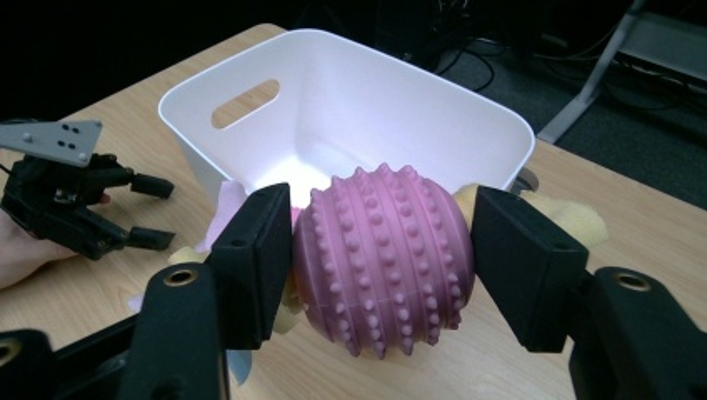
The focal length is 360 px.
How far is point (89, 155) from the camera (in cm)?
29.3
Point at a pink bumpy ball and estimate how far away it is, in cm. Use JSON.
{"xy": [384, 257], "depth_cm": 9.0}
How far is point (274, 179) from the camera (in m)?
0.429
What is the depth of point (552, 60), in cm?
179.4
